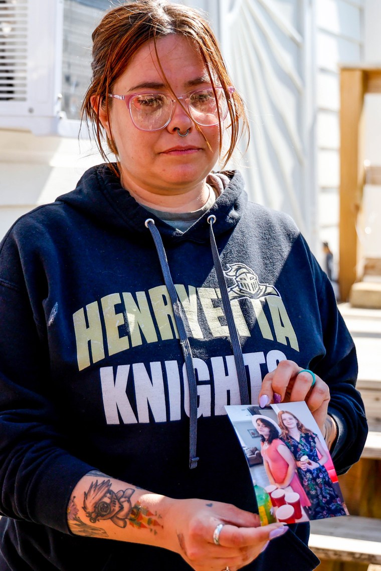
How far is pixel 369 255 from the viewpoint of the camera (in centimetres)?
714

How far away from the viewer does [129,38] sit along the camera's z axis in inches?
53.2

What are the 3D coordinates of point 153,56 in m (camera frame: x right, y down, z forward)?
(-0.08, -0.47, 1.34)

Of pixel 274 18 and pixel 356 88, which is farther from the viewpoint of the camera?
pixel 274 18

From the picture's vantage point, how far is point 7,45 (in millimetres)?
2318

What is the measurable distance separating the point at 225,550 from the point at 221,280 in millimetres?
578

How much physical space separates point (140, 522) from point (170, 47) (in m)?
0.93

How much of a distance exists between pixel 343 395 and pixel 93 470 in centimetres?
65

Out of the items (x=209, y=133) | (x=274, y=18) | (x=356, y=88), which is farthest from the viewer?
(x=274, y=18)

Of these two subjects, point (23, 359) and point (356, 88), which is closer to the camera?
point (23, 359)

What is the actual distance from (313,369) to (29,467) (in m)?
0.69

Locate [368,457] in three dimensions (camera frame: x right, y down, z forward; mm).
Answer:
(665, 644, 2463)

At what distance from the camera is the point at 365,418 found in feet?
5.23

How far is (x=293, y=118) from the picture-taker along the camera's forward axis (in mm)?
5246

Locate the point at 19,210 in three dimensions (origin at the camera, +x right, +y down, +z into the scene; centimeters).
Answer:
(-65, -29, 249)

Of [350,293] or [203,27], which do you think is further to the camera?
[350,293]

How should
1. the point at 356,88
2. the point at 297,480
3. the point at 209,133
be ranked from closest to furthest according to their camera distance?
the point at 297,480
the point at 209,133
the point at 356,88

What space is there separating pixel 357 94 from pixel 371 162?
2999 mm

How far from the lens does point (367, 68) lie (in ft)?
13.5

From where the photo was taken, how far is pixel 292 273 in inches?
59.7

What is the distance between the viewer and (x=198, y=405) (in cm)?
130

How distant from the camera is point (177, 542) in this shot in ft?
3.54

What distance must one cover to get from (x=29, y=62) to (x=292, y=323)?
1410 millimetres
